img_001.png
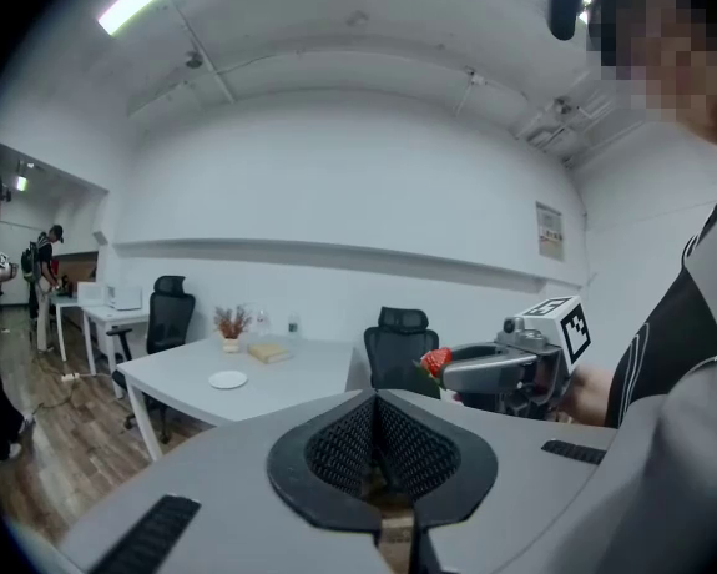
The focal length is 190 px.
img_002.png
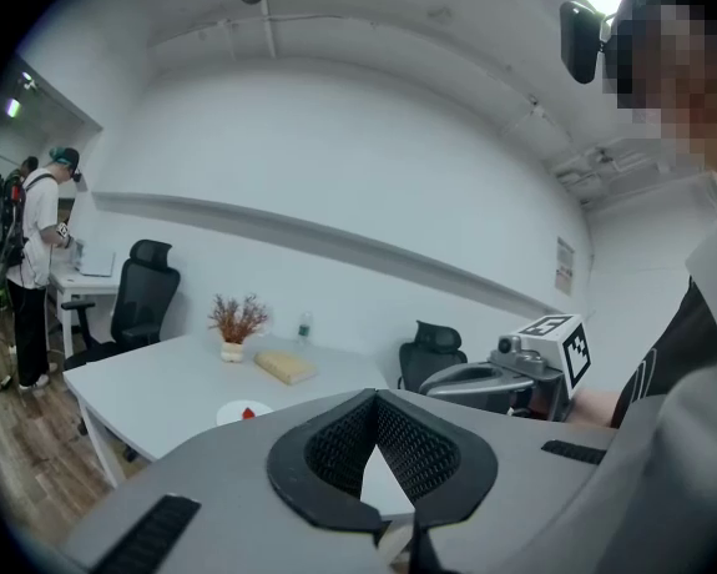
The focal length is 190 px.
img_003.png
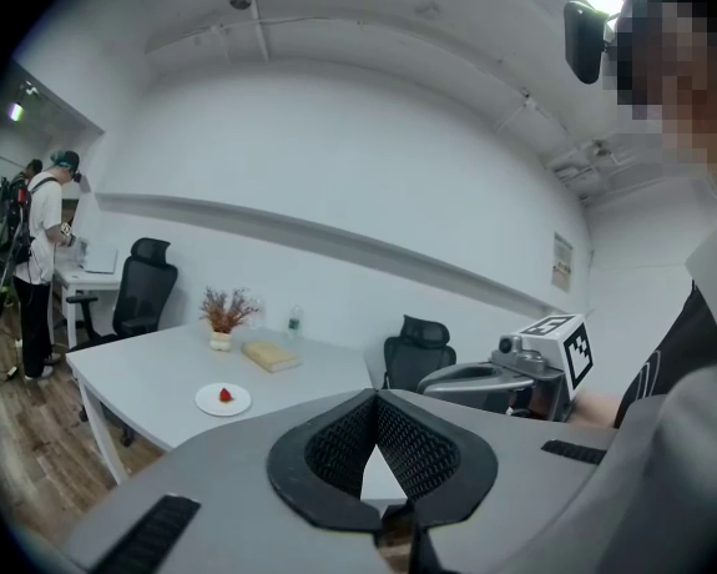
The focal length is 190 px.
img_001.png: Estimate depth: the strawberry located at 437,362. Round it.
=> Around 0.17 m
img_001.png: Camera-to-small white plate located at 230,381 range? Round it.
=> Around 0.62 m
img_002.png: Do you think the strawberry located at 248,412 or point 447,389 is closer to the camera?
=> Point 447,389
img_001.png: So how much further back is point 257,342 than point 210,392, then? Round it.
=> Around 0.66 m
